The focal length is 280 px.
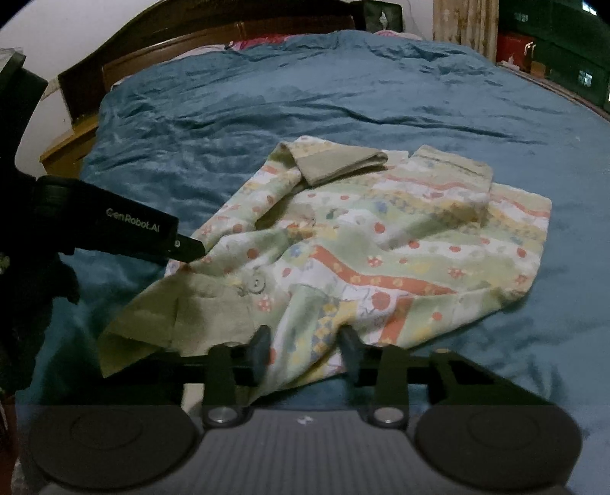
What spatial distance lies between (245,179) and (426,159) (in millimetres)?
223

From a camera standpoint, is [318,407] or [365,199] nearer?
[318,407]

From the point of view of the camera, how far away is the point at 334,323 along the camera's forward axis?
6.32 inches

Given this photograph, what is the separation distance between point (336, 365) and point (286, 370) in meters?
0.030

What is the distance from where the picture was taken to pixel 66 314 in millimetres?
209

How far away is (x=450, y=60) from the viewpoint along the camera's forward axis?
770 mm

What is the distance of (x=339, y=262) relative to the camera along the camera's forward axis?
190 millimetres

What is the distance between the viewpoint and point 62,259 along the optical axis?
0.850 feet

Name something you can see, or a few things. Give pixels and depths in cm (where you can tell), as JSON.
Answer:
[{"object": "red box", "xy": [514, 45]}, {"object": "patterned shirt", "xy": [381, 243], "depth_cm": 20.6}, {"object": "teal bed cover", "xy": [266, 99]}, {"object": "wooden headboard", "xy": [228, 34], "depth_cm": 128.1}]

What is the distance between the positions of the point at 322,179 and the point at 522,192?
22.2 cm

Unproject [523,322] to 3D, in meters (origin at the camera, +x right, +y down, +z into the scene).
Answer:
(0.151, 0.041, 0.150)

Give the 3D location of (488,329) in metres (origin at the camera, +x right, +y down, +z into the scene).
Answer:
(0.120, 0.043, 0.154)

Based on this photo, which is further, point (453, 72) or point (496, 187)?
point (453, 72)

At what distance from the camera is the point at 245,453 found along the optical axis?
0.044 meters

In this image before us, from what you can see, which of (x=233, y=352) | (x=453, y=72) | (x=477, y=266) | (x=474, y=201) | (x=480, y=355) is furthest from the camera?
(x=453, y=72)

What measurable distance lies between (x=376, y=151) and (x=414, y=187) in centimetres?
7.7

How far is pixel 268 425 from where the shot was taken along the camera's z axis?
5.3 cm

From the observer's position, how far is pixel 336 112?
1.456 ft
